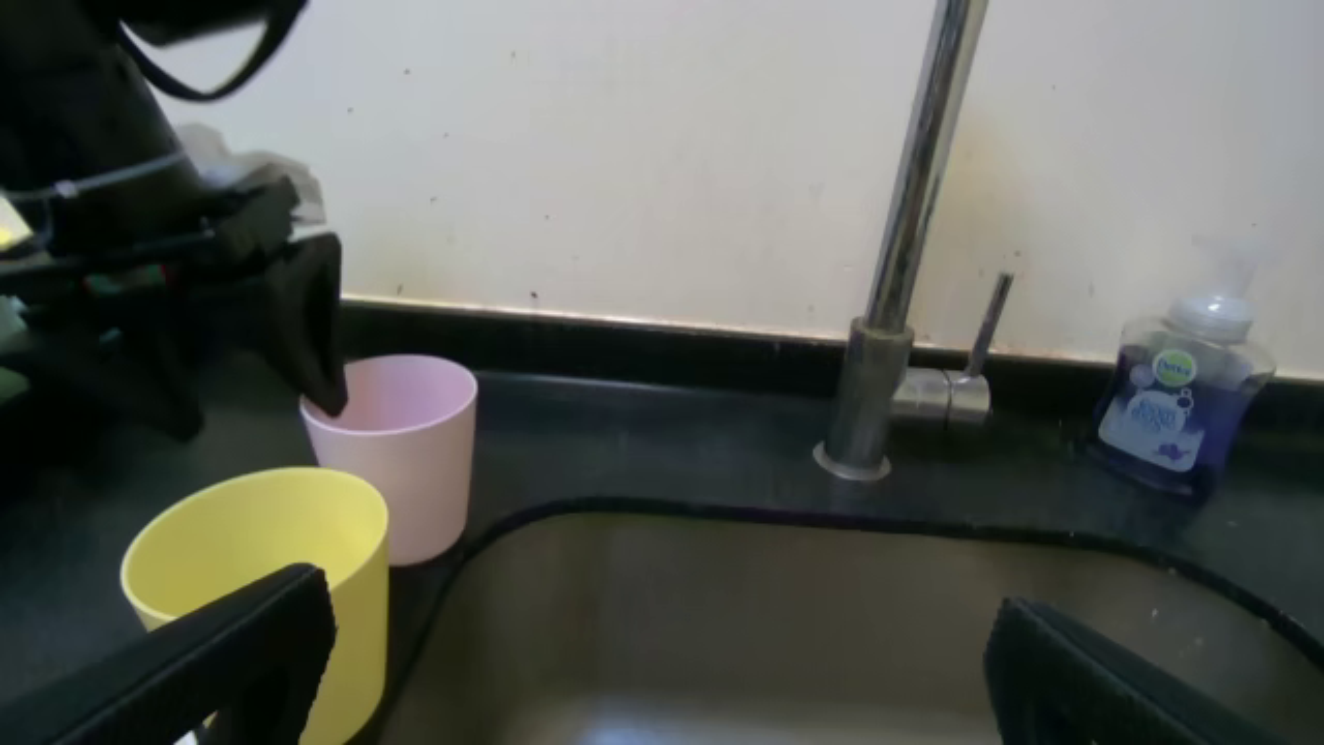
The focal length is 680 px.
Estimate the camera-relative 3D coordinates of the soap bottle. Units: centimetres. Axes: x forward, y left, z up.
39.3, -31.2, 0.3
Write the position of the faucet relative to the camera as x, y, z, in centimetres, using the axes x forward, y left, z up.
38.2, -12.7, -0.6
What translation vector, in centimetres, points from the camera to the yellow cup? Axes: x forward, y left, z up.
25.8, 14.4, -5.3
